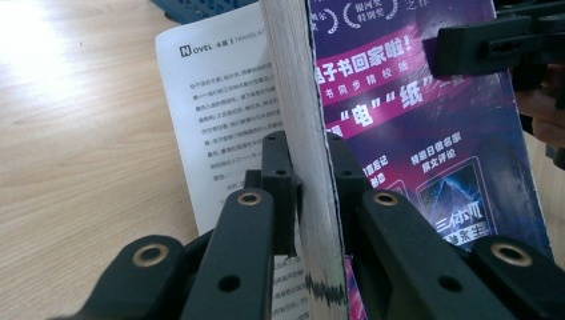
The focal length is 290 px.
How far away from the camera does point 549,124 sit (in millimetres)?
188

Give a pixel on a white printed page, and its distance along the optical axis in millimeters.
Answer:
(220, 114), 149 millimeters

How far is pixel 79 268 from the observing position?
15.6cm

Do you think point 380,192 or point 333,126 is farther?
point 333,126

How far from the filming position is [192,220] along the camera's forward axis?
191mm

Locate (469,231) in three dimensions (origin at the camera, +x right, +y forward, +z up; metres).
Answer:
(0.098, 0.151, -0.037)

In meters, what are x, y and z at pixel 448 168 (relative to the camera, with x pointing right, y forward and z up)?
(0.087, 0.151, -0.004)

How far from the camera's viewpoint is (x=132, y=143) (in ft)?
0.73

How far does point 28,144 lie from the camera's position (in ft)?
0.66

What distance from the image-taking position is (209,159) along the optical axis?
151 mm

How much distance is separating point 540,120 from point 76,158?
31.9cm

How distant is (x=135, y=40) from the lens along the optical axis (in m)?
0.33

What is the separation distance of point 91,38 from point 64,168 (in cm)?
18.8

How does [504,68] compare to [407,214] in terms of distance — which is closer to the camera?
[407,214]

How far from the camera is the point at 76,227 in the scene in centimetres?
17.1

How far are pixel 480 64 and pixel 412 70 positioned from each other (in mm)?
34

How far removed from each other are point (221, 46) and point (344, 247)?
4.53 inches

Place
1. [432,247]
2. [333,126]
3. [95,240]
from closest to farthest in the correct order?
[432,247], [333,126], [95,240]
